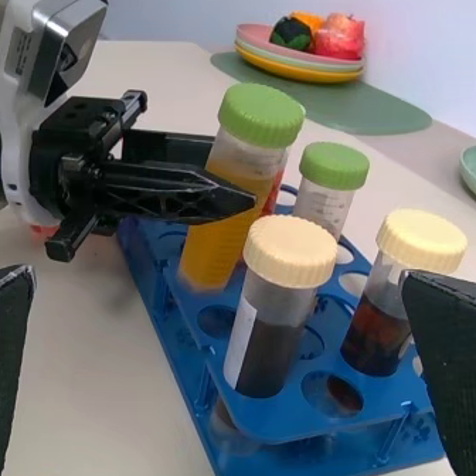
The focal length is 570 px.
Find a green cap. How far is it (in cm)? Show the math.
Position in the image: (257, 114)
Endpoints: (222, 100), (299, 130)
Span in pixels = sqrt((299 - 222)^2 + (130 - 100)^2) = 83 px
Real span: about 3.7 cm
Distance = focal length * real span / span in pixels = 570 * 3.7 / 83 = 25.4 cm
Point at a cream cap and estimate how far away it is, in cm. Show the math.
Position in the image: (289, 251)
Endpoints: (246, 239), (334, 264)
Span in pixels = sqrt((334 - 246)^2 + (264 - 239)^2) = 91 px
Real span: about 3.3 cm
Distance = focal length * real span / span in pixels = 570 * 3.3 / 91 = 20.7 cm
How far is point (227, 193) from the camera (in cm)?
25.6
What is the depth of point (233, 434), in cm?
25.1
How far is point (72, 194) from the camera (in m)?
0.274
